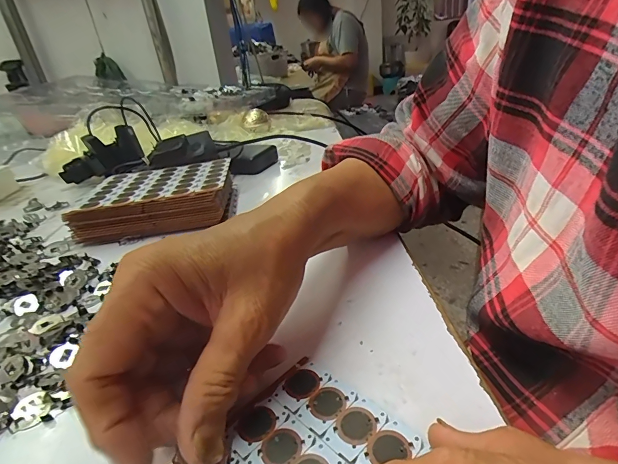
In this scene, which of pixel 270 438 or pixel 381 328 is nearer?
pixel 270 438

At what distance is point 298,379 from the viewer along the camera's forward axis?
0.659 ft

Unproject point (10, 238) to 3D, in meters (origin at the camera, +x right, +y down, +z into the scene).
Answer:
(-0.339, 0.007, 0.429)

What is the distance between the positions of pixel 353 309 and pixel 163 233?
0.766 feet

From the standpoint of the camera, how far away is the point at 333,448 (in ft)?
0.543

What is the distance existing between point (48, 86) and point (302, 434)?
101.8 cm

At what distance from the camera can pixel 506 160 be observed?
0.783 ft

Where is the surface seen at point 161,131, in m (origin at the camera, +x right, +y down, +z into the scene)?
(-0.271, -0.185, 0.694)

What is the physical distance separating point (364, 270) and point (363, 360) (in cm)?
9.2

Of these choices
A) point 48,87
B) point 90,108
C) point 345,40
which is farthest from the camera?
point 345,40

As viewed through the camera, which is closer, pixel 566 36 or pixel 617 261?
pixel 617 261

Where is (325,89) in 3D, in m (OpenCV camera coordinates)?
(0.110, -0.936, 2.474)

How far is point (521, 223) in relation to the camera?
218 millimetres

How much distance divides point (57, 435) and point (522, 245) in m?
0.265

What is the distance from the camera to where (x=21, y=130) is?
1012 mm

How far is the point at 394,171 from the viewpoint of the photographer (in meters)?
0.297

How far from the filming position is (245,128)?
0.707 metres

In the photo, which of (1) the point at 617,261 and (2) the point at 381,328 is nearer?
(1) the point at 617,261

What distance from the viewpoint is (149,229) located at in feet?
1.258

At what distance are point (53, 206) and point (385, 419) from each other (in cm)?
51.8

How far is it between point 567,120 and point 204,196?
0.298 metres

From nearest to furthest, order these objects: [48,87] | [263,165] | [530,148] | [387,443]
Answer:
[387,443]
[530,148]
[263,165]
[48,87]

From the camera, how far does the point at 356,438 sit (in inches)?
6.63
